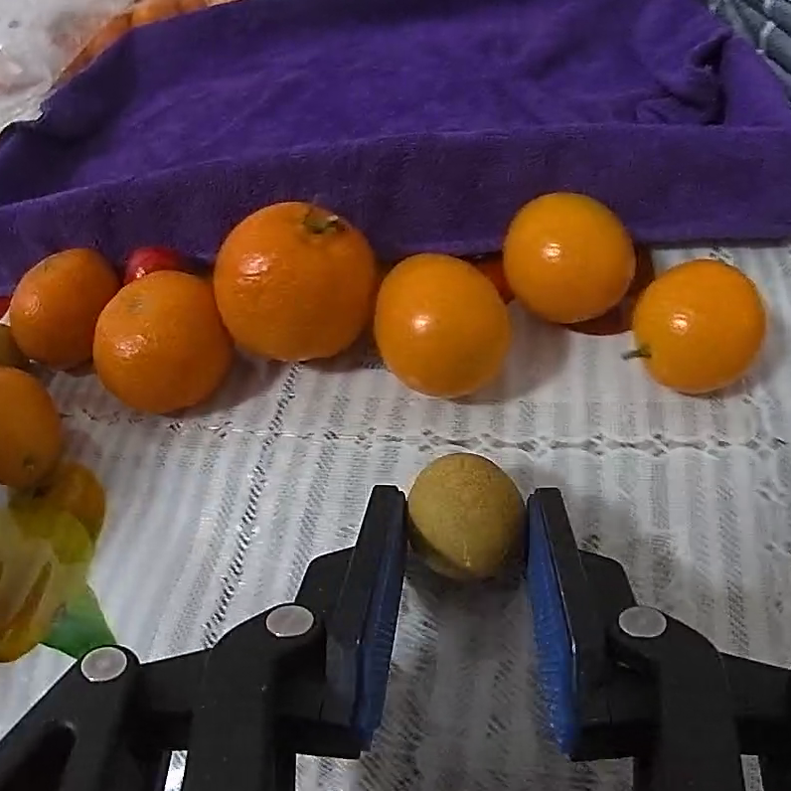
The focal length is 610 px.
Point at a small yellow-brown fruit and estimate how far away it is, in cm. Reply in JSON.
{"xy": [465, 530], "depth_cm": 10.8}
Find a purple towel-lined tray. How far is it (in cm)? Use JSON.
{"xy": [405, 92], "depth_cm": 25.3}
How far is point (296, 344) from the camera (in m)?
0.148
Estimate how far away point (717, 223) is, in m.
0.170
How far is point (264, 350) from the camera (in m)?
0.150
